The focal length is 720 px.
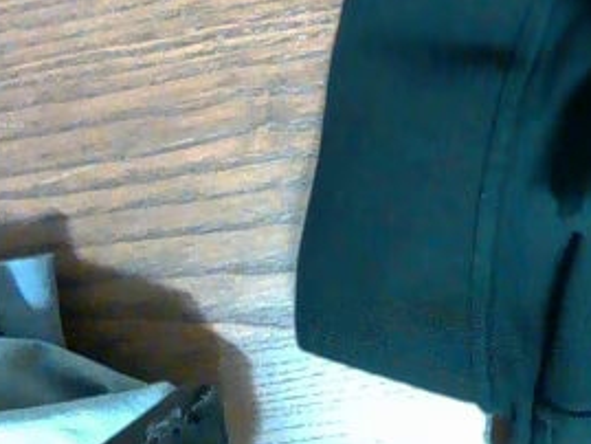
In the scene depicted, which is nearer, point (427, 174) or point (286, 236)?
point (427, 174)

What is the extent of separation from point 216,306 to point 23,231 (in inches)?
2.86

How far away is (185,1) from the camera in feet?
0.803

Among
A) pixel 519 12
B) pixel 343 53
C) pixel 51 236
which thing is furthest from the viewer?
pixel 51 236

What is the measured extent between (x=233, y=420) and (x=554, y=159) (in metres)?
0.148

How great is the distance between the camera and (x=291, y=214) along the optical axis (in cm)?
25.2

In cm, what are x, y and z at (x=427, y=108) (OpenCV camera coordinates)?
(4.2, -3.6, 22.3)

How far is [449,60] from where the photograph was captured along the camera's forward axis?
0.721 ft

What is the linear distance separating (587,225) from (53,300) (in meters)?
0.175

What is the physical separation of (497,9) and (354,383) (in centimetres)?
13.8

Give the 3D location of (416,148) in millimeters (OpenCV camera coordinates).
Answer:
(39, -23, 225)

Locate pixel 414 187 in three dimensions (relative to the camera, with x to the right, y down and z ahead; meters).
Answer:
(0.038, -0.011, 0.227)

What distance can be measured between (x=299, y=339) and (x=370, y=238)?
4.1cm

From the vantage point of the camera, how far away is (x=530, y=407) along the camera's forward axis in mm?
223

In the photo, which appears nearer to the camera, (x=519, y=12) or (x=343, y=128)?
(x=519, y=12)

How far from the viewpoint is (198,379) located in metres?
0.270

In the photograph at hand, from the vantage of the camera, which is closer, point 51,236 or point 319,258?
point 319,258

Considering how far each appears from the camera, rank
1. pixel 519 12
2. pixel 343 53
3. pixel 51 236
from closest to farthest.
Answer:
pixel 519 12, pixel 343 53, pixel 51 236

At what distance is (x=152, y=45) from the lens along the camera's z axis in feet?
0.820

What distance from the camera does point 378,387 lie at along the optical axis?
0.257 metres

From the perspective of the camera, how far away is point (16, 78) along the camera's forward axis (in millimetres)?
262

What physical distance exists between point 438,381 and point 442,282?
33 mm

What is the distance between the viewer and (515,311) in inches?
8.92
